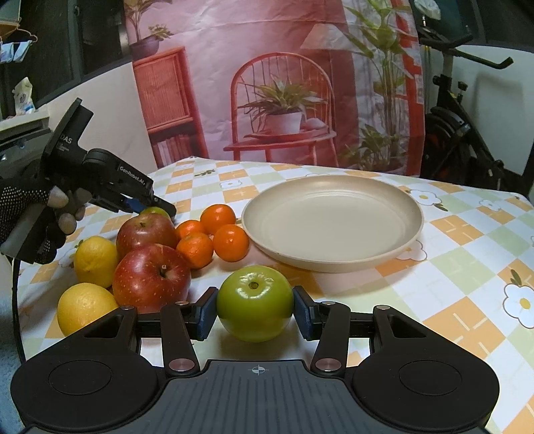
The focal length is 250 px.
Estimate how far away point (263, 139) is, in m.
0.928
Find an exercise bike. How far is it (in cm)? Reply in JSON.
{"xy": [457, 156], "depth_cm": 85.3}
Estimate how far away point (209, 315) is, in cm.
11.3
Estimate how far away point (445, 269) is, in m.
0.178
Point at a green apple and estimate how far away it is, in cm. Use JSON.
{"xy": [254, 299], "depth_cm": 12.0}
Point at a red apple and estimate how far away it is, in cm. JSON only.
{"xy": [153, 276], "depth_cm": 16.8}
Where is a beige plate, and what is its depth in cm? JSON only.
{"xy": [327, 223], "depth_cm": 27.1}
